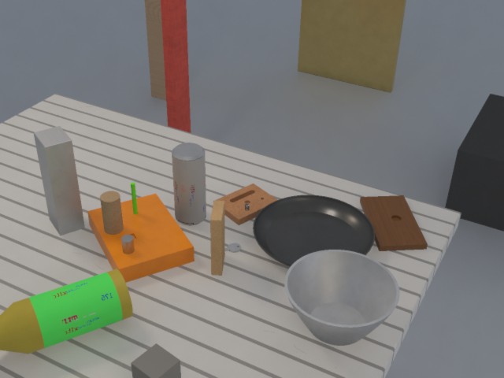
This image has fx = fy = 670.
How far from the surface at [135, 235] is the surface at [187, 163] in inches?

5.5 in

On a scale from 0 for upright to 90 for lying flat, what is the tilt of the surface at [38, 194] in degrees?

90°

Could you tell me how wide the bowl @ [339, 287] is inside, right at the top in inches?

5.7 in

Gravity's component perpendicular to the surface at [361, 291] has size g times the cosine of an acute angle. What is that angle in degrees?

61°

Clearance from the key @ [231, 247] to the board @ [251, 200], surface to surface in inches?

2.0 in

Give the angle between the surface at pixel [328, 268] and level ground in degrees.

64°

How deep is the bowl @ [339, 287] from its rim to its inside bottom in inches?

2.7 in

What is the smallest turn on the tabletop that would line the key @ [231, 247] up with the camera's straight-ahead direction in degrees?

75°

